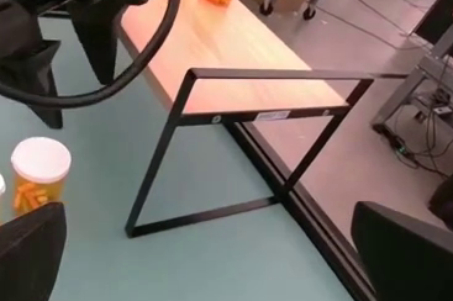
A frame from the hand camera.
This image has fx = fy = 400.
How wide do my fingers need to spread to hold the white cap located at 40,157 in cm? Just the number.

4

